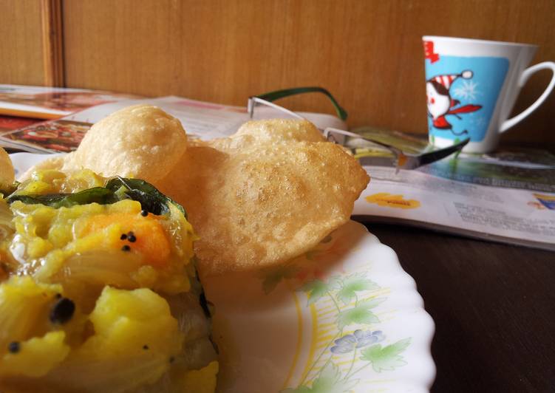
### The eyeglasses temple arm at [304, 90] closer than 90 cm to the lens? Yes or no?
yes

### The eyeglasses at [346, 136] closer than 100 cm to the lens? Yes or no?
yes

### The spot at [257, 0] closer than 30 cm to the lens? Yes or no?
no

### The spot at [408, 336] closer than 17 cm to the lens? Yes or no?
no

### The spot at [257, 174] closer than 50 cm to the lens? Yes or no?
yes

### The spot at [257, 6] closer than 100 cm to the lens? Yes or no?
yes

